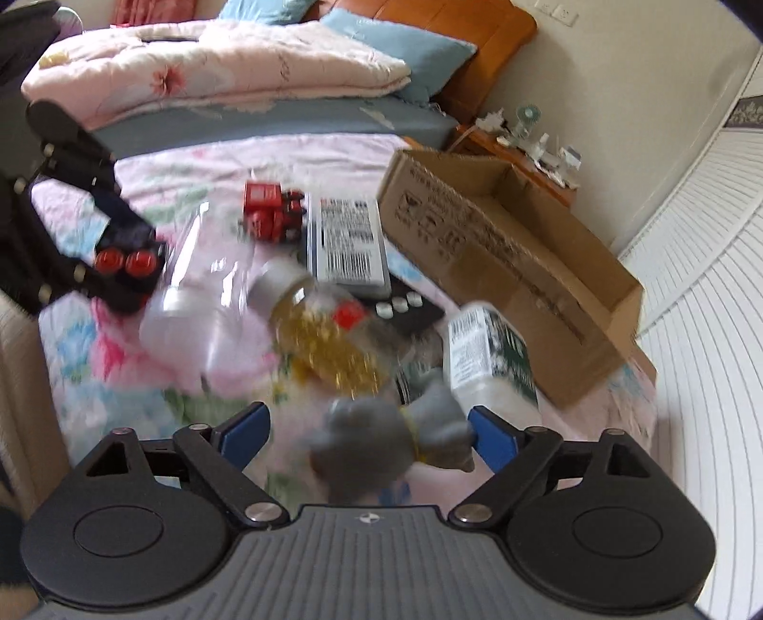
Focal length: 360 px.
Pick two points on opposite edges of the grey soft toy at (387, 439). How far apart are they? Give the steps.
Real size: about 5.8 cm
Edges: (310, 464), (464, 416)
Apparent size = sqrt((464 - 310)^2 + (464 - 416)^2) = 161 px
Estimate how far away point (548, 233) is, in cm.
42.8
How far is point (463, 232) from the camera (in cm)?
26.3
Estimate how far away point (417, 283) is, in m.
0.292
